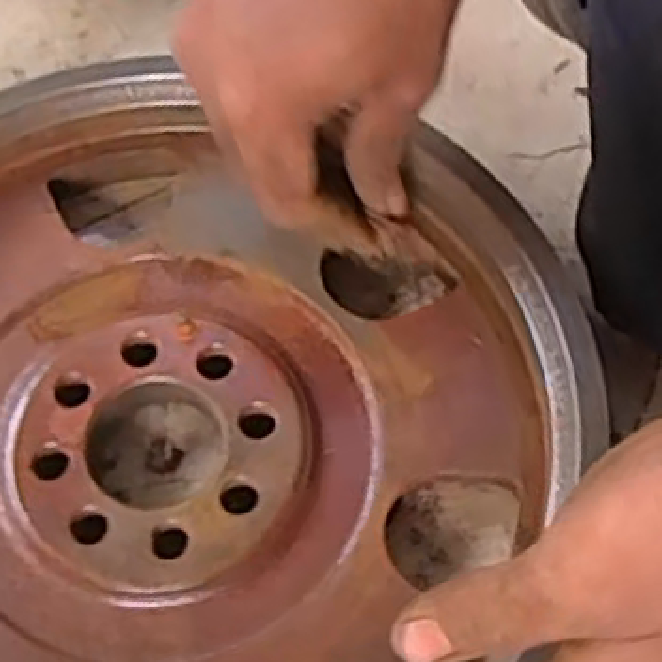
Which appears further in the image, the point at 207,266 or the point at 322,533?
the point at 207,266

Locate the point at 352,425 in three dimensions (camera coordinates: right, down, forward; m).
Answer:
(0.008, 0.036, 0.403)

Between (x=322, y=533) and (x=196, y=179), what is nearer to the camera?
(x=322, y=533)

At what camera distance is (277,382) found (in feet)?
1.335

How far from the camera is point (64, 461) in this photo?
393mm

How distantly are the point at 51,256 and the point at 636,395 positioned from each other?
0.785ft

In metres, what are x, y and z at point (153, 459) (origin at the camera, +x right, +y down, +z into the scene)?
(-0.069, 0.050, 0.417)

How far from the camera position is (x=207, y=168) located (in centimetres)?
45.8

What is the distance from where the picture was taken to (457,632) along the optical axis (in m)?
0.258

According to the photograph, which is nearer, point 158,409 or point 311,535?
point 311,535

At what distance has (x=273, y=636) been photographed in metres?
0.364

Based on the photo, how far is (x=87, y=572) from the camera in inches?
14.66

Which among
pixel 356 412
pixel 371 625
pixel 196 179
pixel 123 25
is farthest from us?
pixel 123 25

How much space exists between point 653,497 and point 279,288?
227 mm

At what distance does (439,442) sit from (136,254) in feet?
0.470

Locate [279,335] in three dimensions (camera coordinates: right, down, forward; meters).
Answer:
(-0.020, 0.002, 0.424)

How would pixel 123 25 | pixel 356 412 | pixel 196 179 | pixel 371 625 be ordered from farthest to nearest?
pixel 123 25 → pixel 196 179 → pixel 356 412 → pixel 371 625

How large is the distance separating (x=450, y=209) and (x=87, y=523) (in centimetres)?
18.2

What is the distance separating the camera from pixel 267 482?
0.388 m

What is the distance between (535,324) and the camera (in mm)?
399

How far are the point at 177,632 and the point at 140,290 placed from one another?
0.140 metres

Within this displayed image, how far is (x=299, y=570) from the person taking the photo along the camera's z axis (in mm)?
374

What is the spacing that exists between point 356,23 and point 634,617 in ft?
0.623
